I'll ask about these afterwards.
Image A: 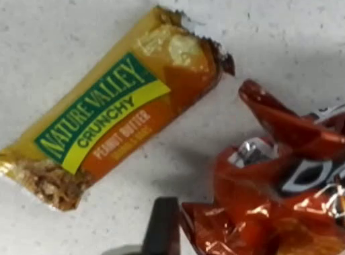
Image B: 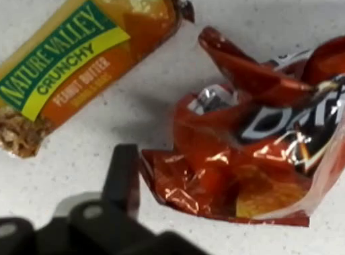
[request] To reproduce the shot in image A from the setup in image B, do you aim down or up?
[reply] Up
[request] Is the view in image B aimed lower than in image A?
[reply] Yes
